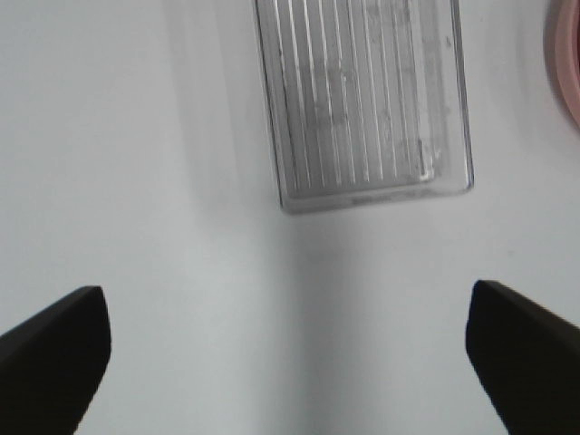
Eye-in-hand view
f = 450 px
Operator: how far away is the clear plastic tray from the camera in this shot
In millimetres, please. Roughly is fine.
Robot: 342 millimetres
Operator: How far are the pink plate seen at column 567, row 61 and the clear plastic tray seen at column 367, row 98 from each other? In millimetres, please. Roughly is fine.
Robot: 144 millimetres
